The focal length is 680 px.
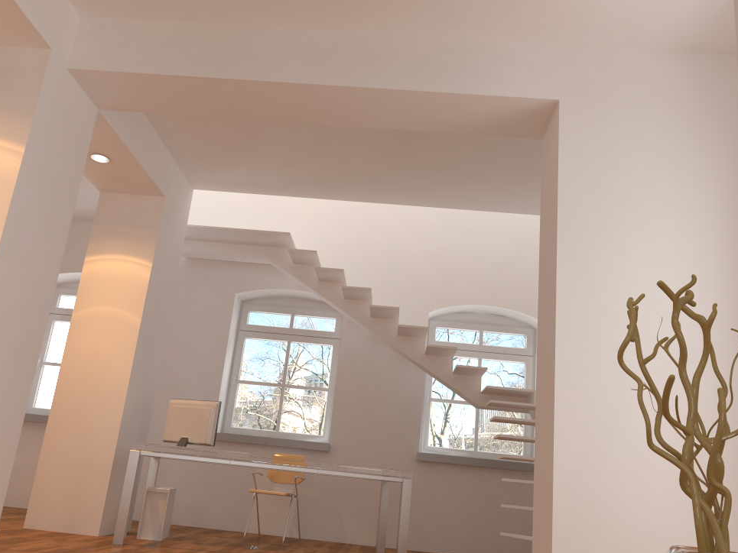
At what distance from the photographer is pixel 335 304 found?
7255 mm

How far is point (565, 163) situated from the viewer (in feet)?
13.4

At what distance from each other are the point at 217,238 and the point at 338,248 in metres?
1.50

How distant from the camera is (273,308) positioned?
327 inches

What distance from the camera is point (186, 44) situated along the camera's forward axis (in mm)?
4410

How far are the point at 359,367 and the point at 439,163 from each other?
9.06 feet

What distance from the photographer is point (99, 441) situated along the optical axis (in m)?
5.66

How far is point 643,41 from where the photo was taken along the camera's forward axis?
422 cm

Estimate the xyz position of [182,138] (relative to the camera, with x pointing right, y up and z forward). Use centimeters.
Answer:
(-166, 123, 603)

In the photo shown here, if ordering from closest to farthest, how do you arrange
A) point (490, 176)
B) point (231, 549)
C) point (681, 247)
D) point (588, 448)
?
1. point (588, 448)
2. point (681, 247)
3. point (231, 549)
4. point (490, 176)

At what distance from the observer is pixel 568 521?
347 centimetres

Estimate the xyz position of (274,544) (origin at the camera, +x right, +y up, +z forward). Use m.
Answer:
(-0.87, -2.47, 6.22)

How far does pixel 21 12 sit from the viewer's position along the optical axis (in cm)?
387

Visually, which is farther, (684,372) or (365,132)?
(365,132)

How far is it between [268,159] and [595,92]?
3099 mm

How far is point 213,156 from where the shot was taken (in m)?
6.32

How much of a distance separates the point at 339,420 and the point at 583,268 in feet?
14.1

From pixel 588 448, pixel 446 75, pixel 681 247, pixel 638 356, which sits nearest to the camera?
pixel 638 356

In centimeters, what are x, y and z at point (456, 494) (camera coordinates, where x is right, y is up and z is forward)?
(94, -234, 728)

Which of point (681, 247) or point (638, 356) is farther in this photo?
point (681, 247)

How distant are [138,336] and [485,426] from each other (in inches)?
211

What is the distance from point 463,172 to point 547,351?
262 centimetres

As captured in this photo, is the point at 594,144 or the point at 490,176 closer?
the point at 594,144
